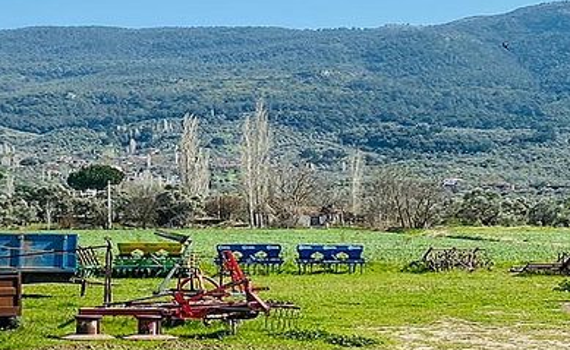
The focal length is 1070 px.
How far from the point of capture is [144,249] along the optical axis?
1360 inches

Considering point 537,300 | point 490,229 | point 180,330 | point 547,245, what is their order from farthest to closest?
point 490,229 > point 547,245 > point 537,300 > point 180,330

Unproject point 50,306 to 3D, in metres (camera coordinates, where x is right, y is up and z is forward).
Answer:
(-5.06, -2.86, 22.83)

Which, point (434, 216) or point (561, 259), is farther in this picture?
point (434, 216)

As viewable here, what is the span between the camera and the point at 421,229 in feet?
248

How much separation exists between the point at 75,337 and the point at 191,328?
222 centimetres

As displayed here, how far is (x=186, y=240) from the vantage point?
71.5 feet

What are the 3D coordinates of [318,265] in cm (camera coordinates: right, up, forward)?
(121, -331, 3927)

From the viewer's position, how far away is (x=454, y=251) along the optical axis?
127 feet

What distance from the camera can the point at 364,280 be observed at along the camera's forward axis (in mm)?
32499

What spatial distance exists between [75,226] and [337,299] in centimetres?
5528

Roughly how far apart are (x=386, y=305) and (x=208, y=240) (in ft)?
112

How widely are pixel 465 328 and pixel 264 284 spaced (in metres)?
11.7

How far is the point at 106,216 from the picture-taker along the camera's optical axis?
78817mm

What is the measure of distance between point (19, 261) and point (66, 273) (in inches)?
60.1

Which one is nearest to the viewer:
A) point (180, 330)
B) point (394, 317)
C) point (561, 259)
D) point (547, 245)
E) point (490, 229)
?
point (180, 330)

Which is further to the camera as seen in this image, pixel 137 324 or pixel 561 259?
pixel 561 259

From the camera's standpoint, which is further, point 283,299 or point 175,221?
point 175,221

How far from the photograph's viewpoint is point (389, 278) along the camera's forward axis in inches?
1308

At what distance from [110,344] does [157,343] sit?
736 mm

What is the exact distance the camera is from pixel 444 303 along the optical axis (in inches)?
969

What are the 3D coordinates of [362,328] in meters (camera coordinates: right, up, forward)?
(1.39, -2.78, 19.53)

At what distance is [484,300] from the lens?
25.5m
